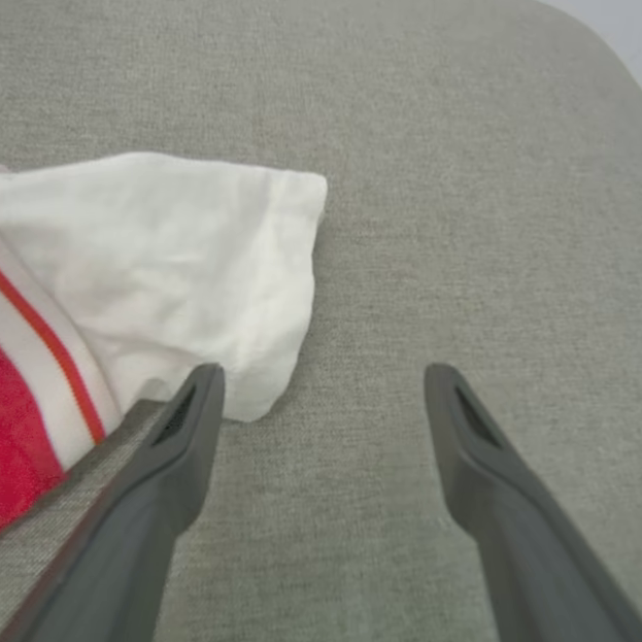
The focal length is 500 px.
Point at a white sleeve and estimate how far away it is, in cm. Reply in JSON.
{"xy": [160, 239], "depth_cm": 13.0}
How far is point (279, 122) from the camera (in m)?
0.221
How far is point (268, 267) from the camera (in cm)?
14.6
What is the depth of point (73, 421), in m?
0.128
